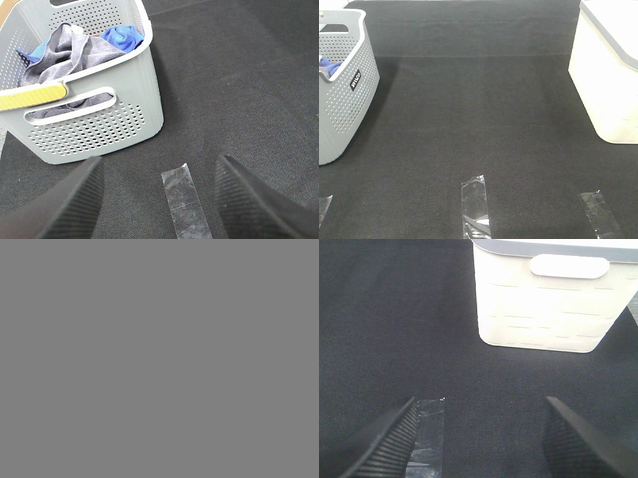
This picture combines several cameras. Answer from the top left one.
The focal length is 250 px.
1. What's the straight-line gap from fingertip to the small bright blue cloth at x=122, y=37 (cm)? Answer in a sentence.
The gap is 43.7 centimeters.
2. How far ahead of the fingertips is the grey perforated basket at x=95, y=125, measured along the gripper's pointing direction (cm)? Answer in a sentence.
That'd be 24.3 centimeters.
3. Estimate the left/right move needed to align the gripper with the grey perforated basket at x=95, y=125. Use cm. Tell me briefly.
From here, 9.3 centimeters left.
4. how far should the hand go to the side and up or down to be in front of the towel at x=65, y=55
Use cm. Answer in a sentence.
Translate 17.1 centimeters left and 0.0 centimeters up.
5. Estimate how far from the lens the towel at x=65, y=55 is. Use cm. Answer in a sentence.
It's roughly 46.8 centimeters from the lens.
